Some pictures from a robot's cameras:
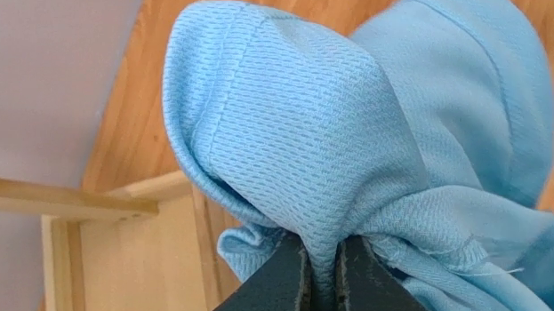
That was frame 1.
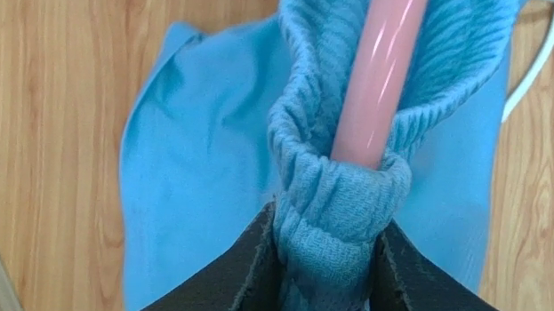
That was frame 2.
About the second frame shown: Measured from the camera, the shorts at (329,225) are 119 millimetres away.
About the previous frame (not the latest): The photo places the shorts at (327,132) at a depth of 110 millimetres.
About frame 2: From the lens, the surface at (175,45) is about 414 millimetres away.
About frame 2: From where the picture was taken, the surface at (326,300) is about 127 millimetres away.
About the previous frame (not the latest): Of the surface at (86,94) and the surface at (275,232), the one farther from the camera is the surface at (86,94).
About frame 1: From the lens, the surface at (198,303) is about 674 millimetres away.
